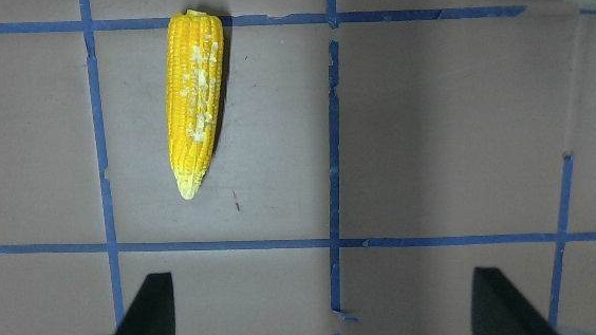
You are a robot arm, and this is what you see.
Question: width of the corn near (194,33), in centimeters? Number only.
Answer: 4.6

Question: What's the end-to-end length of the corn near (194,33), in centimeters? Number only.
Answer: 17.4

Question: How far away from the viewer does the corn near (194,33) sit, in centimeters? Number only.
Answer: 43.0

